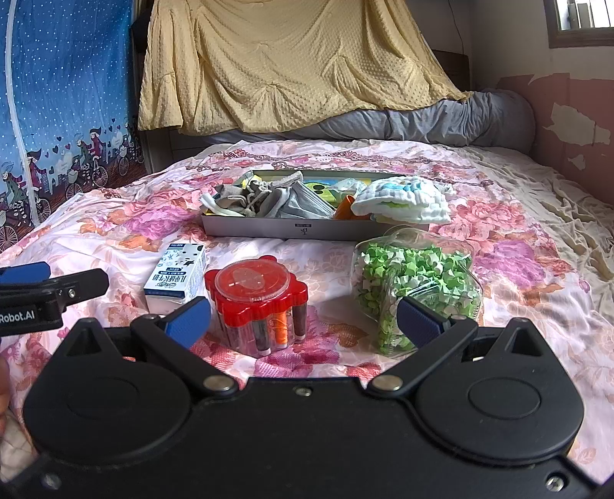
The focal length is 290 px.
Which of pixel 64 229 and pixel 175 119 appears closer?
pixel 64 229

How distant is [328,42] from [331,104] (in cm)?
49.0

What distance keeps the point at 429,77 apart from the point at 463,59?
2.460 ft

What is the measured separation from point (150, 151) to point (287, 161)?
107.9 centimetres

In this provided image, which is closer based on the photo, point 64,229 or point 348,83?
point 64,229

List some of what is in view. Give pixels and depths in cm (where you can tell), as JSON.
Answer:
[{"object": "tray", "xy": [307, 229], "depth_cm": 39.7}, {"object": "red tube holder", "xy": [257, 304]}, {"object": "bed", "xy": [518, 215], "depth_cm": 48.2}, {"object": "milk carton", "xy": [177, 279]}, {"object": "folded white cloth", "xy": [403, 199]}]

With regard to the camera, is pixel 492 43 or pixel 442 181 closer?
pixel 442 181

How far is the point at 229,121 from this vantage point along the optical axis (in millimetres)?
1185

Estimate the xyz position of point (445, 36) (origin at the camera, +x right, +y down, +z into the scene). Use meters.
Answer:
(0.854, -1.280, 1.318)

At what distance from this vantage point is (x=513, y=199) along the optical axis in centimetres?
56.3

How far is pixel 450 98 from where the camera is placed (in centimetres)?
95.3

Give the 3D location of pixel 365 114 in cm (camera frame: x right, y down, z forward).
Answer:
(21.2, -48.2, 101.5)

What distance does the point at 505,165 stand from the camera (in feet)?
2.660

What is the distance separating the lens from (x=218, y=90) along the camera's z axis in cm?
117.3

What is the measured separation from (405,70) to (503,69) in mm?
691

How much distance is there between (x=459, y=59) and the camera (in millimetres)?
1348

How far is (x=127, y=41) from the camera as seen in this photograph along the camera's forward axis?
1065 millimetres

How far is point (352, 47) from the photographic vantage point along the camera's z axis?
1.165m
